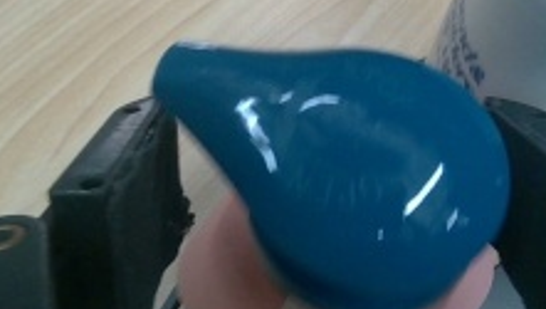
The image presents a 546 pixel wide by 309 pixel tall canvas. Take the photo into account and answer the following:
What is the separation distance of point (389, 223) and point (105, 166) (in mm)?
41

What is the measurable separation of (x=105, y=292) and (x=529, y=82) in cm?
7.5

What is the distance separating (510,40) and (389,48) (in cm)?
15.7

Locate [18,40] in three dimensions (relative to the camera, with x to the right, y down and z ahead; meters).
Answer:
(-0.123, -0.055, 0.257)

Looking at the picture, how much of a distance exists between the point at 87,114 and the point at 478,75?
189mm

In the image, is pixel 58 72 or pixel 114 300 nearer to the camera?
pixel 114 300

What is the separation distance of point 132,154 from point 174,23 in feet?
0.619

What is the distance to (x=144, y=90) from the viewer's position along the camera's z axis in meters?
0.244

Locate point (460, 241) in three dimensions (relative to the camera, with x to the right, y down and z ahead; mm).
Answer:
(26, 12, 75)

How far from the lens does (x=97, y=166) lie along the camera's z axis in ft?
0.257

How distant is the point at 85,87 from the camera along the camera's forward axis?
0.246 m

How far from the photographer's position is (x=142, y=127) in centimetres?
9.0

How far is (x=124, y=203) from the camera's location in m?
0.075

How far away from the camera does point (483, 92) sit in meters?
0.092

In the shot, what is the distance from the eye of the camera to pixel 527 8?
0.277ft

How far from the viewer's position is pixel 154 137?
0.089 m

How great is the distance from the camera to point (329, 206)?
7.6cm

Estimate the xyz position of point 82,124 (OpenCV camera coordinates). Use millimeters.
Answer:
(-84, -13, 238)

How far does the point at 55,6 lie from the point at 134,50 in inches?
2.03
